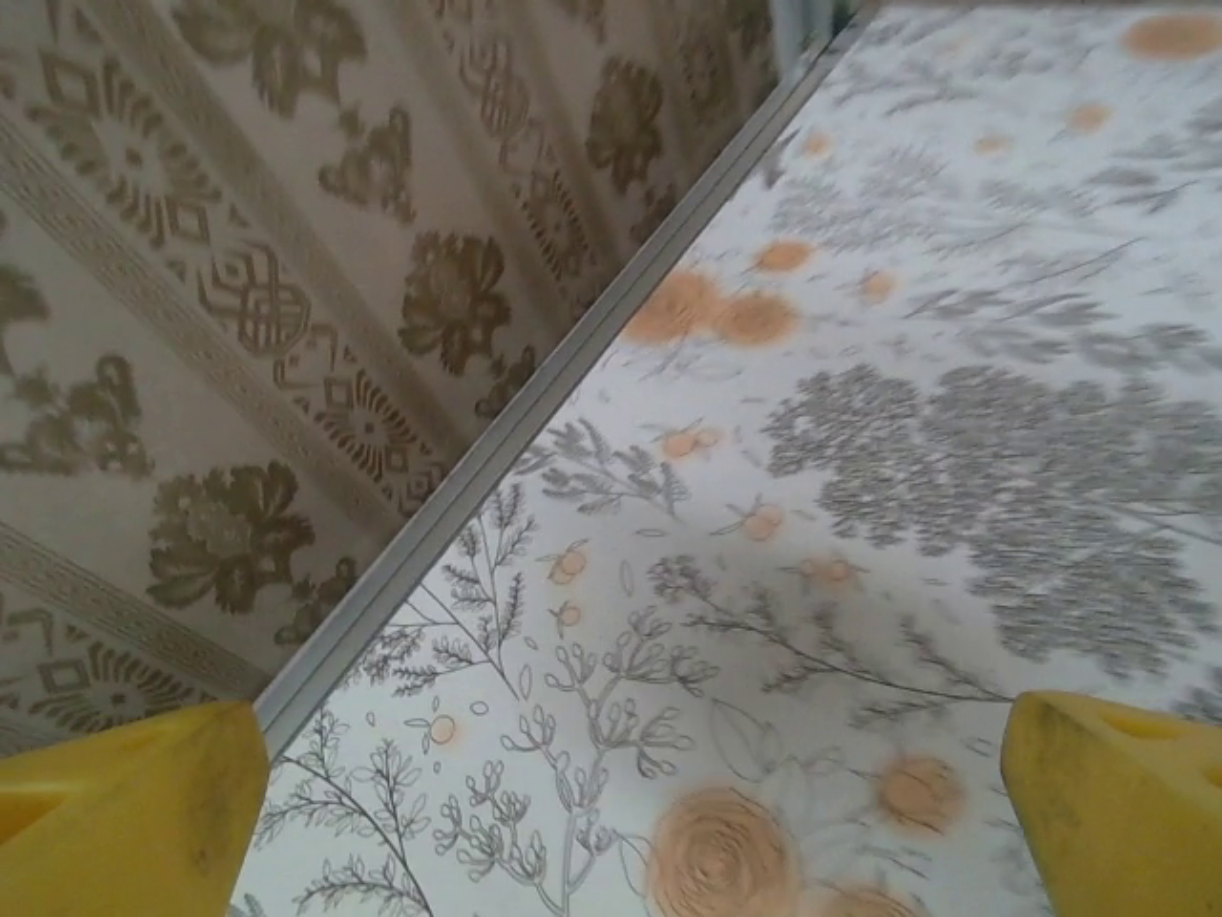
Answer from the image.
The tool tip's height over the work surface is 12.9 cm.
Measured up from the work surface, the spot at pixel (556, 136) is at 4.3 cm.
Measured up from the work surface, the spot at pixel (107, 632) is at 3.1 cm.
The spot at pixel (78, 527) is 6.8 cm above the work surface.
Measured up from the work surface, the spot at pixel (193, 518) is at 3.9 cm.
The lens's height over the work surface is 22.1 cm.
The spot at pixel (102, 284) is 12.1 cm above the work surface.
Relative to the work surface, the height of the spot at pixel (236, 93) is 13.9 cm.
